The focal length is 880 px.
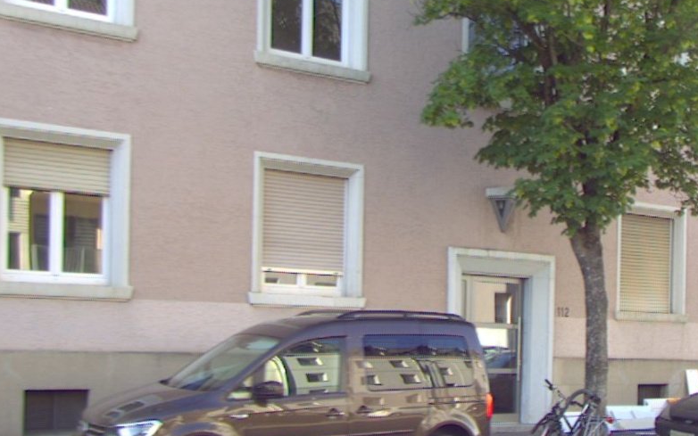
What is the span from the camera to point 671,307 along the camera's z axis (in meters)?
15.6

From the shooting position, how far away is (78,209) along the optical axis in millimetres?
13237

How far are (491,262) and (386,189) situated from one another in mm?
2164

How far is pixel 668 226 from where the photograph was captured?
15.8 meters

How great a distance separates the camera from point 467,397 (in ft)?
29.9

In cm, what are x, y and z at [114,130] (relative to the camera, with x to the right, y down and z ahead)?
(-291, -101, 1141)

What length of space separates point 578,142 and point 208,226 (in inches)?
191

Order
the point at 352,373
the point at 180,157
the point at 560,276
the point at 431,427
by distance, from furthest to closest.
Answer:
the point at 560,276, the point at 180,157, the point at 431,427, the point at 352,373

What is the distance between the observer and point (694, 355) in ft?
51.0

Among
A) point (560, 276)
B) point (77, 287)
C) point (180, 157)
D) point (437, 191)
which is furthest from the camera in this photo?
point (560, 276)

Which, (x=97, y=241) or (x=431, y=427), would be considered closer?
(x=431, y=427)

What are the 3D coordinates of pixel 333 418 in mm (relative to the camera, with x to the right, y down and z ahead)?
(-150, 1850, 8308)

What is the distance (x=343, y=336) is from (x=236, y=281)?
3610 mm

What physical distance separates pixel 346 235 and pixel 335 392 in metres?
4.59

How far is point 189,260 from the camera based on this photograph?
38.2ft

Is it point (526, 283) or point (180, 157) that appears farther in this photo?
point (526, 283)

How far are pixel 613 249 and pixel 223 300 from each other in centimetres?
715

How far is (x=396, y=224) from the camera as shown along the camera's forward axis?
13123 millimetres

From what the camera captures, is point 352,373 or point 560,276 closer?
point 352,373

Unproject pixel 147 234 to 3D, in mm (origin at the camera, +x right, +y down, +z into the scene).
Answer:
(-2549, 227, 11454)

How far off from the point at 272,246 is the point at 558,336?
5114 mm

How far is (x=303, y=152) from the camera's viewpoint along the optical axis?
12.5 metres

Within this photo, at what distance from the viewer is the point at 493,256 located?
45.4 ft
